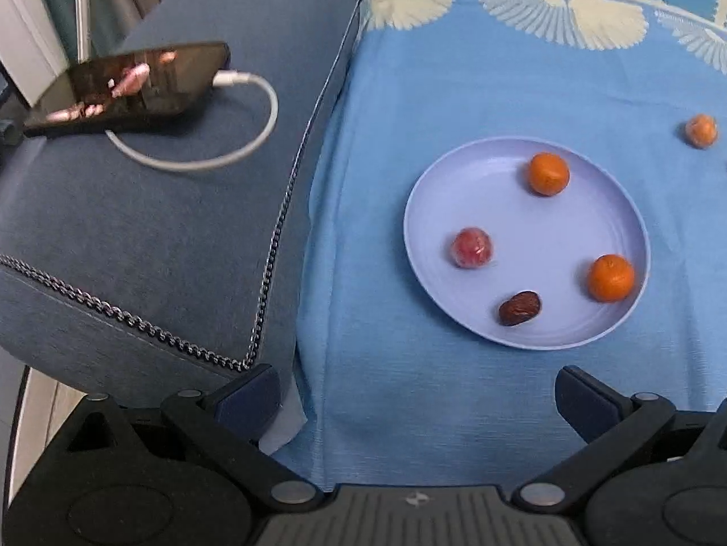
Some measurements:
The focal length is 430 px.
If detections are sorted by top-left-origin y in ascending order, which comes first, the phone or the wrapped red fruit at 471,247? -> The phone
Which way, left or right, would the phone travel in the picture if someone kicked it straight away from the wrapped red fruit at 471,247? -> Left
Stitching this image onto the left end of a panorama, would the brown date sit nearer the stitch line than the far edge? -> Yes
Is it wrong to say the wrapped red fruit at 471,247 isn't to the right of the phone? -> Yes
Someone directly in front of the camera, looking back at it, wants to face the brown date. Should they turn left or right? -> Left
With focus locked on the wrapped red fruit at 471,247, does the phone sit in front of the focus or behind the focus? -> In front of the focus
